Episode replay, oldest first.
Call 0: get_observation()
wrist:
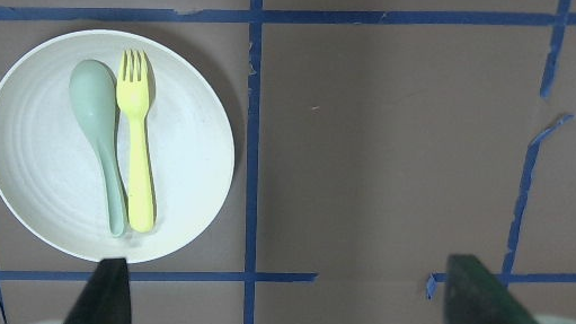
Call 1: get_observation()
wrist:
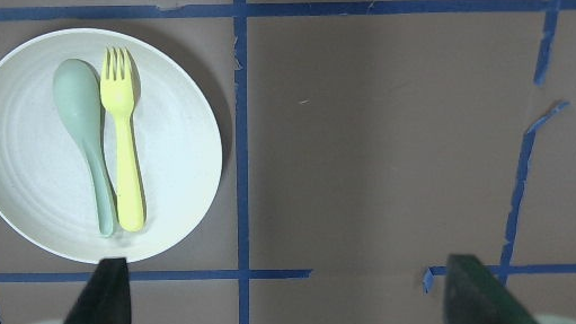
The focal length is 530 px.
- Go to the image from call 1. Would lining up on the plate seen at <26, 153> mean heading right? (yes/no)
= No.
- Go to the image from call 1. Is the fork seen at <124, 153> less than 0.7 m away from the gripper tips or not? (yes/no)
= Yes.
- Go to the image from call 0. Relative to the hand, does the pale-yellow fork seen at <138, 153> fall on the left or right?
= left
